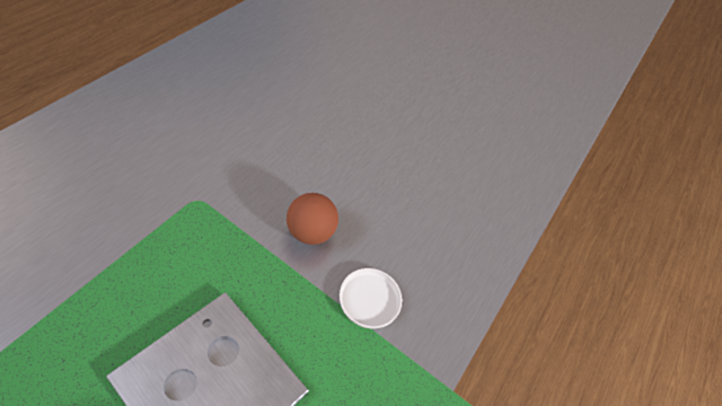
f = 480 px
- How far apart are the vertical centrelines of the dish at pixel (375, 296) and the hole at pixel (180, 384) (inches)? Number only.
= 7.8
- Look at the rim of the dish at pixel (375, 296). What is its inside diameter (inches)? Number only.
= 2.5
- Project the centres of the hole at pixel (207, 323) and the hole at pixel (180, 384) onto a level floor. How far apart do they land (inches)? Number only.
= 2.3
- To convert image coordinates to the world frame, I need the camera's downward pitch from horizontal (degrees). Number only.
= 54
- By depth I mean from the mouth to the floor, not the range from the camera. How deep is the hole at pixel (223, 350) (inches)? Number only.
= 0.4
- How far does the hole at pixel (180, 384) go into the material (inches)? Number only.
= 0.3
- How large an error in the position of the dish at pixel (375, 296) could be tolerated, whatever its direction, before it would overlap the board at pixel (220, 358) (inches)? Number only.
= 3.0
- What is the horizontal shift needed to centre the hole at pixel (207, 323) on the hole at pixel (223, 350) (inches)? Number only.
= 1.2
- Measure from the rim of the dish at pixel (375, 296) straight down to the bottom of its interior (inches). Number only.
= 0.3
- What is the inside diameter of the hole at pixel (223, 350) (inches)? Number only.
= 1.1
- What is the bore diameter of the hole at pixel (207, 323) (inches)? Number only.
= 0.3
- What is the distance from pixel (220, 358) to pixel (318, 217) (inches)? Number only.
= 6.5
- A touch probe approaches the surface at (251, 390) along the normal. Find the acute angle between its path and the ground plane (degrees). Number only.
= 90
